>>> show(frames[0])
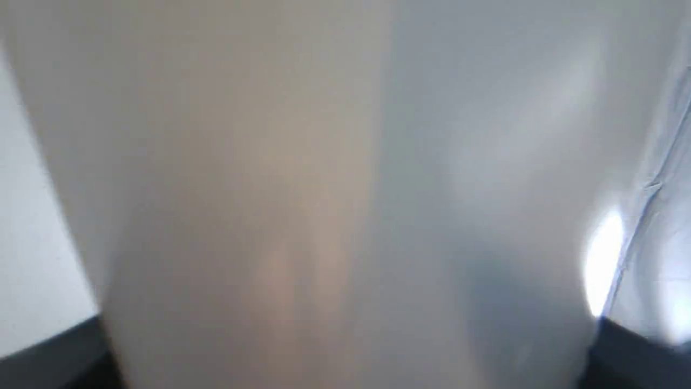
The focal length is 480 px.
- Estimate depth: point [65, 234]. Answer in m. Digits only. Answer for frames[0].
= 0.260
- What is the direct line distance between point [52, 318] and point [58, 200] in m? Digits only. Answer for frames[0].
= 0.071
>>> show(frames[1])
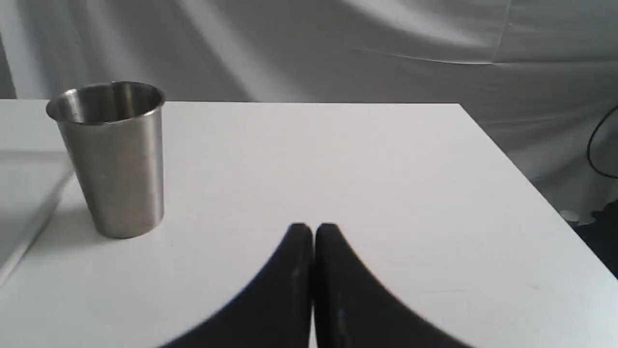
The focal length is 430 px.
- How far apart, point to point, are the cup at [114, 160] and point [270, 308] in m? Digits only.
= 0.302
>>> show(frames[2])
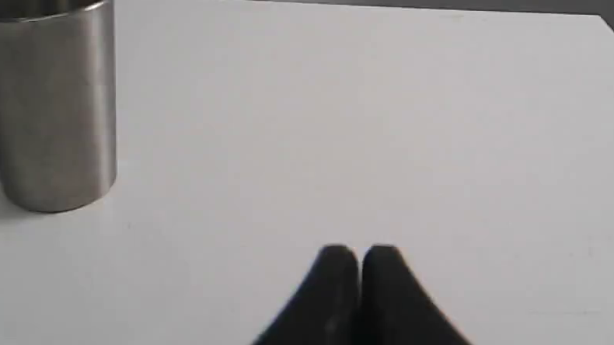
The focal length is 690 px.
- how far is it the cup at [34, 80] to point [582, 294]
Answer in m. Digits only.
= 0.299
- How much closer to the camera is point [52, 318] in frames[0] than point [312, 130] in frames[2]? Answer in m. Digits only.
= 0.212
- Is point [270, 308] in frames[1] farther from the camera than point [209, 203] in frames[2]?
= No
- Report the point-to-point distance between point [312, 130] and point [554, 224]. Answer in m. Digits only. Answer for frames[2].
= 0.173
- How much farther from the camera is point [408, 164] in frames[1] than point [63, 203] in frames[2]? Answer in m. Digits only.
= 0.147
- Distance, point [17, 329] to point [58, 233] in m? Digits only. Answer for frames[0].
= 0.054
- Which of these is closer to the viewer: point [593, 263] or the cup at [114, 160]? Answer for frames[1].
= cup at [114, 160]
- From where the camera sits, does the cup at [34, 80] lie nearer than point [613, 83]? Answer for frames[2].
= Yes
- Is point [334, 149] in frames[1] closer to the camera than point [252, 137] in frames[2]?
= No
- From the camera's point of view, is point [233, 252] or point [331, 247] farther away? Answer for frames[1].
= point [233, 252]
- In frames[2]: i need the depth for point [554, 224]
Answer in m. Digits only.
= 0.415
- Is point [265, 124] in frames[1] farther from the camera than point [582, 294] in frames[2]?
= Yes
